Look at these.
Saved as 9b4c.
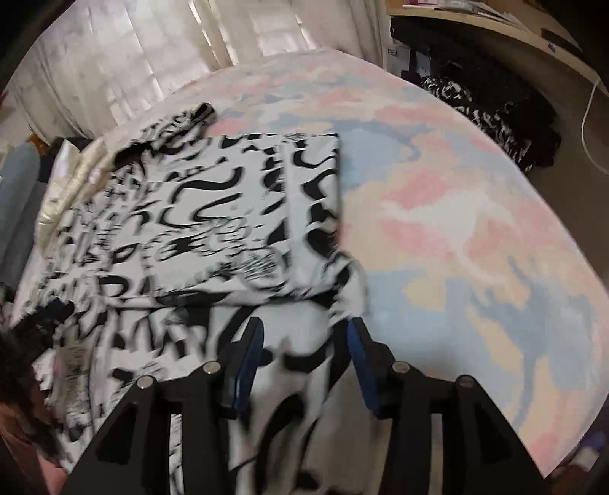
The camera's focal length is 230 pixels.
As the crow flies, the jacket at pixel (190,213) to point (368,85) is 46.1 centimeters.
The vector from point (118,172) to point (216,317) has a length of 50.0 centimeters.
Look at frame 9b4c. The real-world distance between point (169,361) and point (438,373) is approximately 20.2 centimeters.
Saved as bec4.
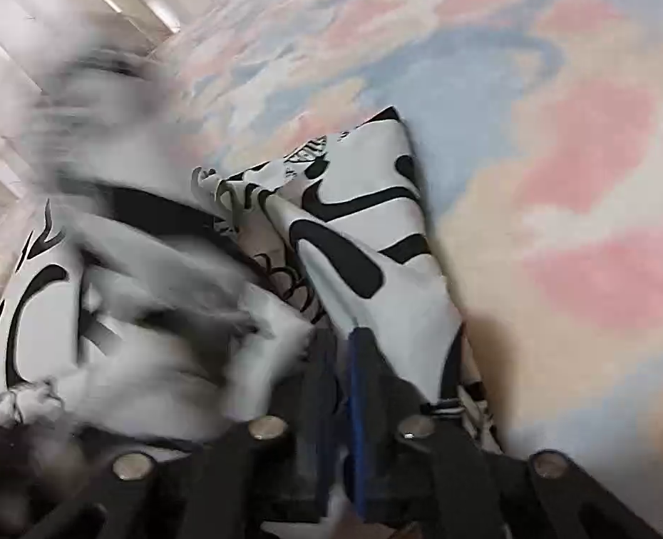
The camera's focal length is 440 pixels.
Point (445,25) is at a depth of 27.6 centimeters.
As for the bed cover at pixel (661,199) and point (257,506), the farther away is the bed cover at pixel (661,199).
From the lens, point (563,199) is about 15.2 centimeters away.
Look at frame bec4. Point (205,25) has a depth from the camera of 83.3 centimeters.
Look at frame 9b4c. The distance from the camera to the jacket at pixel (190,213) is 26.1 centimeters.
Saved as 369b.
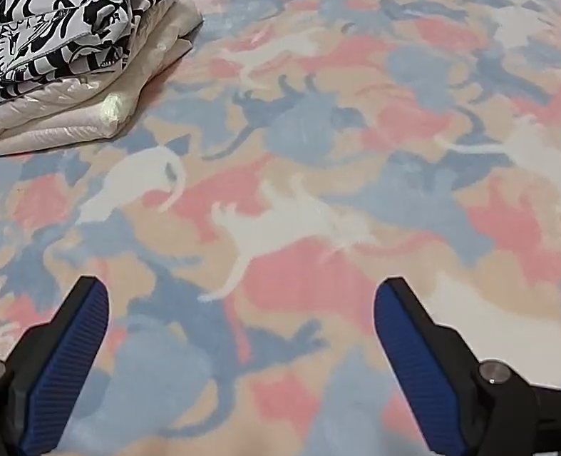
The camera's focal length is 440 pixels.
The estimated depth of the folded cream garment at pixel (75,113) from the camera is 48.4 centimeters.
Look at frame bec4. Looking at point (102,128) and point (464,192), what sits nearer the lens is point (102,128).
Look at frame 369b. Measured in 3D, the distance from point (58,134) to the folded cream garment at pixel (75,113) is 4.3 centimeters.
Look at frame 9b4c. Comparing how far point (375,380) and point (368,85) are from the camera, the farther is point (368,85).
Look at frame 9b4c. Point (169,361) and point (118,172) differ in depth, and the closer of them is point (169,361).
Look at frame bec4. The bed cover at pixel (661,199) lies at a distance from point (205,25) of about 96.3 centimeters.
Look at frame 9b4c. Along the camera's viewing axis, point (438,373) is 11.9 centimeters out.
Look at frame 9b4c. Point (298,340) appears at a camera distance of 14.6 centimeters.
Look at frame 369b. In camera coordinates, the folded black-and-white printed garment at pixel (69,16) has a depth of 43.1 centimeters.
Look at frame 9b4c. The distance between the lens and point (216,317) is 17.4 centimeters.
